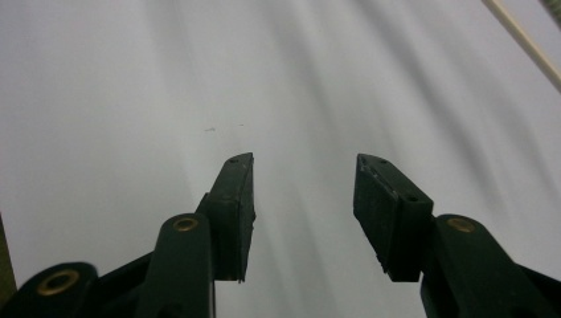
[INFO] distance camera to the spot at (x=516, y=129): 20.1 centimeters
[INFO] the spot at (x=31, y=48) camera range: 16.8 centimeters
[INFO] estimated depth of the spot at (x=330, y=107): 18.6 centimeters
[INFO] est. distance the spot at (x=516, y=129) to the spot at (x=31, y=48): 31.8 centimeters
